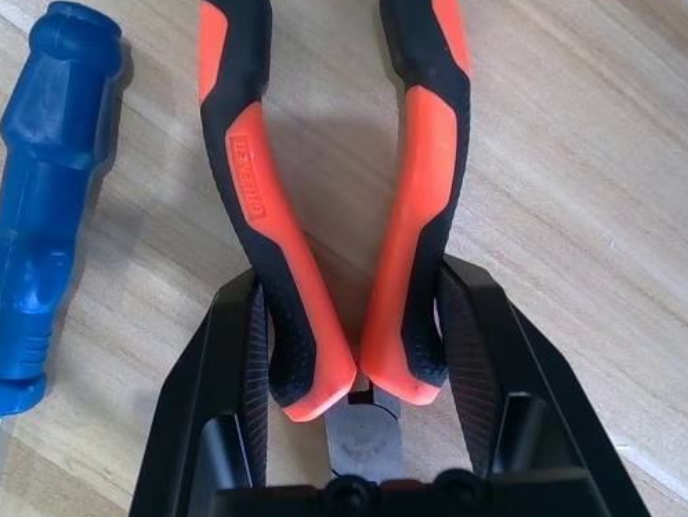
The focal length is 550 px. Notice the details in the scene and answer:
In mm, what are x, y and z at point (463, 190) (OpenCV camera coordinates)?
(28, -16, 127)

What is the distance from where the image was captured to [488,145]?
12.7 cm

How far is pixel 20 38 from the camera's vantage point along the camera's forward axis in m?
0.115

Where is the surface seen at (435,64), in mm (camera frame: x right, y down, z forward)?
(19, -41, 113)

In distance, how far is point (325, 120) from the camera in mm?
123

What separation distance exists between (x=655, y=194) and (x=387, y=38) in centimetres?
7.4

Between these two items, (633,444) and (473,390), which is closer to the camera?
(473,390)

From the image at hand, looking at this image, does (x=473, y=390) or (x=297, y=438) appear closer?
(x=473, y=390)

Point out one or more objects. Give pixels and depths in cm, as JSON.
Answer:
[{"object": "table", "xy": [604, 263], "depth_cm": 13.2}, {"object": "pliers", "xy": [419, 172], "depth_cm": 11.6}]

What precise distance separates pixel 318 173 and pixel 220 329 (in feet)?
0.156

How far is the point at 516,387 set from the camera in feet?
0.272

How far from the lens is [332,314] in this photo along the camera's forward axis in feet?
0.366

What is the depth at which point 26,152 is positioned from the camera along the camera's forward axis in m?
0.104

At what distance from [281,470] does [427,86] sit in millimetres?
97

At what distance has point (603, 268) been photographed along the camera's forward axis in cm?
13.2

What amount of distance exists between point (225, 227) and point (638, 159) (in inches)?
3.87

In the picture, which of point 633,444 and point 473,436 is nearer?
point 473,436

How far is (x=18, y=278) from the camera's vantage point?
10.6 centimetres
